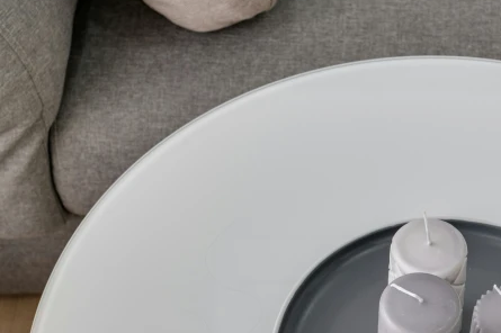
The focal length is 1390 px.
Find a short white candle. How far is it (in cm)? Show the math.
Pixel: (430, 252)
Edges: (392, 240), (466, 266)
Apparent span = sqrt((466 - 392)^2 + (266 - 240)^2) = 78 px
Real span ≈ 6.7 cm
Distance from the camera = focal length * real span / apparent span = 1390 * 6.7 / 78 = 119.4 cm
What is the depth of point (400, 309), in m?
1.10
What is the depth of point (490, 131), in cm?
142.1
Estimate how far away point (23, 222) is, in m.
1.69
